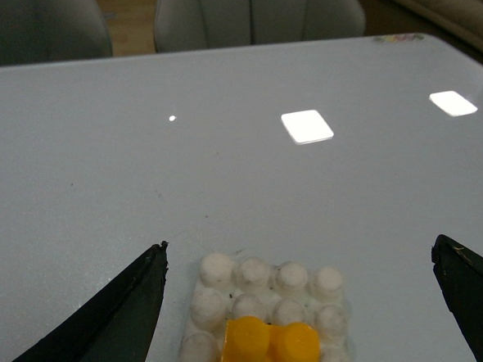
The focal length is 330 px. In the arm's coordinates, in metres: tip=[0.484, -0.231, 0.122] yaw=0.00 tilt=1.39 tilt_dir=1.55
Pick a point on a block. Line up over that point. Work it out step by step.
Block: pixel (270, 341)
Where the gripper would land: below the picture
Offset right in the picture: about 0.016 m
Offset up in the picture: about 0.020 m
Picture right, in the arm's axes = (cos(yaw), sin(yaw)) = (cos(0.00), sin(0.00)) = (1.000, 0.000)
Picture up, in the arm's axes = (-sin(yaw), cos(yaw)) = (0.000, 1.000)
Move = offset right * picture right + offset up * picture up = 0.016 * (1.000, 0.000) + 0.020 * (0.000, 1.000) = (0.016, 0.020) m
Goal = tip + move = (0.484, -0.231) + (0.016, 0.020) = (0.500, -0.211) m
Distance to move = sqrt(0.016^2 + 0.020^2) = 0.026 m
Lined up before moving (within 0.02 m)? 0.026 >= 0.02, so no
